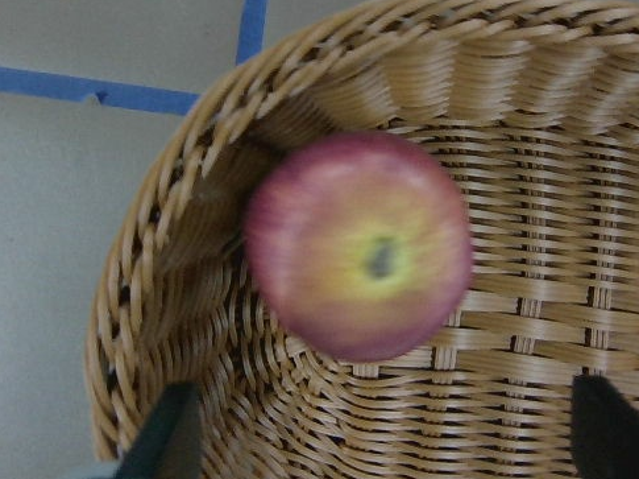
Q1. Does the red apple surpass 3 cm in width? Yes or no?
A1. Yes.

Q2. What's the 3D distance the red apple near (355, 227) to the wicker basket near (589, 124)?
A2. 11.6 cm.

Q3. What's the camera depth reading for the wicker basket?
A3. 24.4 cm.

